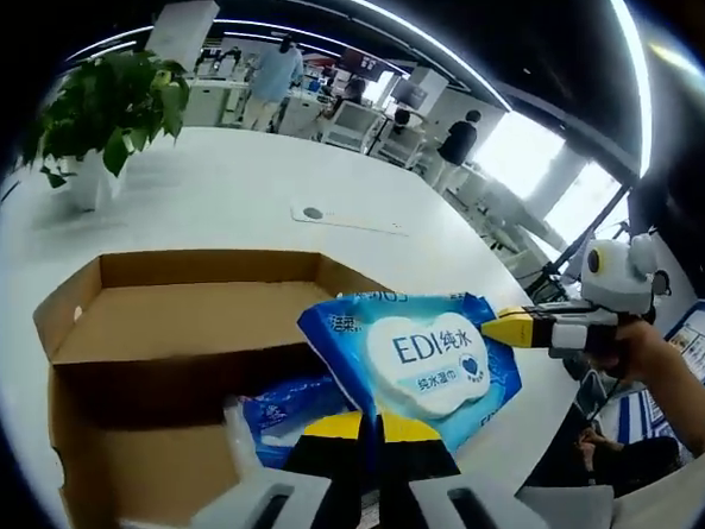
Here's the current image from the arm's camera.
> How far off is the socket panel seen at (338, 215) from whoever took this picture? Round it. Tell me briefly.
The camera is 53 centimetres from the socket panel seen at (338, 215).
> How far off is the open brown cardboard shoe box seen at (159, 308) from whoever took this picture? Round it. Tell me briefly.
The camera is 18 centimetres from the open brown cardboard shoe box seen at (159, 308).
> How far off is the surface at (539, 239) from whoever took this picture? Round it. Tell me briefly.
The camera is 205 centimetres from the surface at (539, 239).
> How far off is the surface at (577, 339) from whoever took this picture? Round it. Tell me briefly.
The camera is 13 centimetres from the surface at (577, 339).
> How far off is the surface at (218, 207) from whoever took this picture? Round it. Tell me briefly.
The camera is 40 centimetres from the surface at (218, 207).
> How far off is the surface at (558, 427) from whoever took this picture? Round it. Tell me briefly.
The camera is 30 centimetres from the surface at (558, 427).
